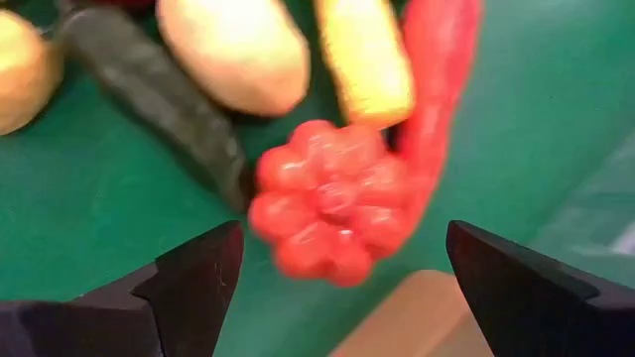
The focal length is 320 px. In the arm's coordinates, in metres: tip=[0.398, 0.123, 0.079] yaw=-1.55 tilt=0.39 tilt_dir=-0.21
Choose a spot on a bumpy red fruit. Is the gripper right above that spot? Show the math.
Bumpy red fruit: pixel (332, 202)
Where the gripper would land: (336, 227)
Gap right in the picture: about -0.002 m
Gap up in the picture: about 0.011 m
Picture right, in the arm's axes = (cos(yaw), sin(yaw)) = (cos(-1.55), sin(-1.55)) = (0.021, -1.000)
Picture up, in the arm's axes = (-sin(yaw), cos(yaw)) = (1.000, 0.021)
Move = gap right * picture right + gap up * picture up = -0.002 * (0.021, -1.000) + 0.011 * (1.000, 0.021) = (0.011, 0.002) m
Goal = tip + move = (0.398, 0.123) + (0.011, 0.002) = (0.409, 0.125) m
Length of the move = sqrt(0.011^2 + 0.002^2) = 0.011 m
Lined up (within 0.02 m)? 0.011 < 0.02, so yes
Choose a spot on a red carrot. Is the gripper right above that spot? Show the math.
Red carrot: pixel (436, 99)
Where the gripper would land: (336, 227)
Gap right in the picture: about 0.058 m
Gap up in the picture: about 0.065 m
Picture right, in the arm's axes = (cos(yaw), sin(yaw)) = (cos(-1.55), sin(-1.55)) = (0.021, -1.000)
Picture up, in the arm's axes = (-sin(yaw), cos(yaw)) = (1.000, 0.021)
Move = gap right * picture right + gap up * picture up = 0.058 * (0.021, -1.000) + 0.065 * (1.000, 0.021) = (0.066, -0.057) m
Goal = tip + move = (0.398, 0.123) + (0.066, -0.057) = (0.464, 0.066) m
Length of the move = sqrt(0.066^2 + (-0.057)^2) = 0.087 m
Lined up (within 0.02 m)? 0.087 >= 0.02, so no
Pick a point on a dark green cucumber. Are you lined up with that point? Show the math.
Dark green cucumber: pixel (159, 89)
Where the gripper would land: (336, 227)
Gap right in the picture: about -0.084 m
Gap up in the picture: about 0.065 m
Picture right, in the arm's axes = (cos(yaw), sin(yaw)) = (cos(-1.55), sin(-1.55)) = (0.021, -1.000)
Picture up, in the arm's axes = (-sin(yaw), cos(yaw)) = (1.000, 0.021)
Move = gap right * picture right + gap up * picture up = -0.084 * (0.021, -1.000) + 0.065 * (1.000, 0.021) = (0.063, 0.085) m
Goal = tip + move = (0.398, 0.123) + (0.063, 0.085) = (0.461, 0.208) m
Length of the move = sqrt(0.063^2 + 0.085^2) = 0.106 m
Lined up (within 0.02 m)? 0.106 >= 0.02, so no
